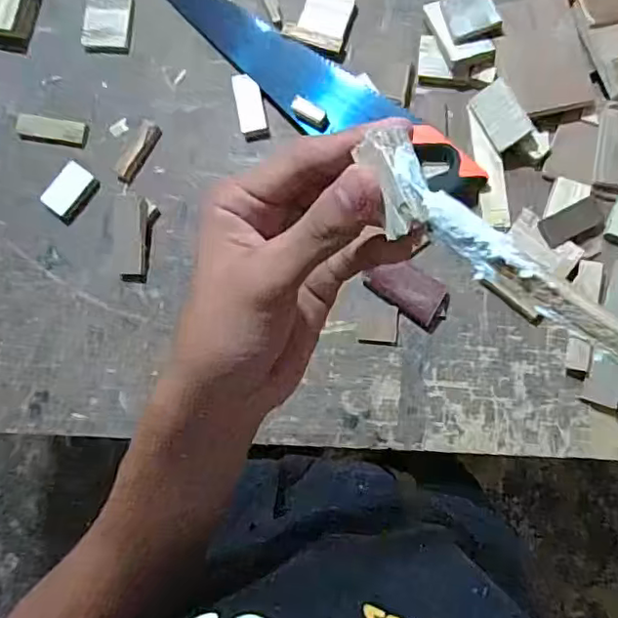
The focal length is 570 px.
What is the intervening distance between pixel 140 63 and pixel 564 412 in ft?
2.303

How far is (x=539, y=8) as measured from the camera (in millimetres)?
683

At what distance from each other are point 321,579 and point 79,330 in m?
0.535

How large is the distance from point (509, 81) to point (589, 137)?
122 millimetres

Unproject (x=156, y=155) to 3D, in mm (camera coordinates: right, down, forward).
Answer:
(-191, -196, 753)

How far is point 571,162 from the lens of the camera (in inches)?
26.81

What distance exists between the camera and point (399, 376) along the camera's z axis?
2.255 ft

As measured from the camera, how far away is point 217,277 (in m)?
0.231

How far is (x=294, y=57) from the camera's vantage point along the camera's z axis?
742 mm

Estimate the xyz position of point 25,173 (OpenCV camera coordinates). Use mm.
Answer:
(-358, -174, 771)

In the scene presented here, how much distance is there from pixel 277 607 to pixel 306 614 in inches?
0.57

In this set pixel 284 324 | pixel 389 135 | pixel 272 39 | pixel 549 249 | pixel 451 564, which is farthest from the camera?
pixel 272 39

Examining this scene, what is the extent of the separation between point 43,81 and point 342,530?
2.326 ft

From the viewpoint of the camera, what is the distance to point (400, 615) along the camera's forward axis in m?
0.306

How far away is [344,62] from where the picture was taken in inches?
28.88

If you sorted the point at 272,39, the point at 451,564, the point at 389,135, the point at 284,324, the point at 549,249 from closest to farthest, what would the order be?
1. the point at 389,135
2. the point at 284,324
3. the point at 451,564
4. the point at 549,249
5. the point at 272,39

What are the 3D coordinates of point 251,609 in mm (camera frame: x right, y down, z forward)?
(-26, 143, 280)

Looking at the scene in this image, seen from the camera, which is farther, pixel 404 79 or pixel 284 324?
pixel 404 79

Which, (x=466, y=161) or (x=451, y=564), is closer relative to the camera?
(x=451, y=564)

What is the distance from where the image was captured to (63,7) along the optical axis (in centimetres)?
79.0

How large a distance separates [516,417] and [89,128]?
652 millimetres

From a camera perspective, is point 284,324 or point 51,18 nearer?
point 284,324

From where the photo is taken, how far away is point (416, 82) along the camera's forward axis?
0.725m
